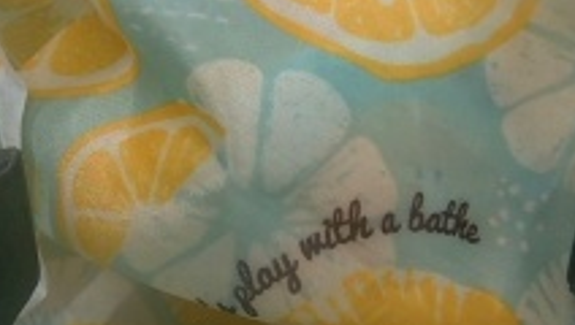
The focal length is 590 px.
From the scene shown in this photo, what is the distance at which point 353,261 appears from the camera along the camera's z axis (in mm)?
92

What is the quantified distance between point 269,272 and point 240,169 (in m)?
0.02

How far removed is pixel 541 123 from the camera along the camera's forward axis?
3.66 inches

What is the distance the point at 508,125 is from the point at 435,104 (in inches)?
0.51

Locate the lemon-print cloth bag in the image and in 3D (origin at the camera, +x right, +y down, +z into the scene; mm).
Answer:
[326,180], at (6, 3, 90)

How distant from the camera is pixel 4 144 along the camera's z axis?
0.10m

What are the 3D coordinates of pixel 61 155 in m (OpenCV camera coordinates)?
(-0.038, -0.001, 0.098)

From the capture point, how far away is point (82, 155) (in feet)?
0.32

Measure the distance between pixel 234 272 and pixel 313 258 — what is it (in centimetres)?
1.2

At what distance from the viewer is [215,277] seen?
91mm

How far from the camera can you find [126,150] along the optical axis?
0.316 ft

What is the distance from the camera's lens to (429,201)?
0.09 metres

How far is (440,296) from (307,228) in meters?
0.02

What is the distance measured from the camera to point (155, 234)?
92mm

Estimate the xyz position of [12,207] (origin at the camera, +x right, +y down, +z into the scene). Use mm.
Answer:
(-39, 6, 82)
